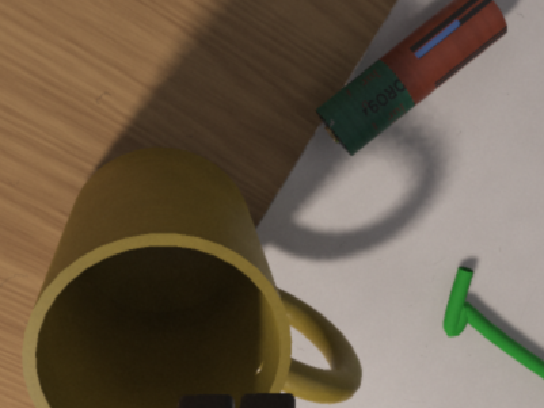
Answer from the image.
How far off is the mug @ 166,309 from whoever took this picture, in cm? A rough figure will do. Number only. 27
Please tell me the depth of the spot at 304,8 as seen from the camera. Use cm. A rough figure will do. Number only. 26
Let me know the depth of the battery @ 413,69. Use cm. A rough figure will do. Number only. 24
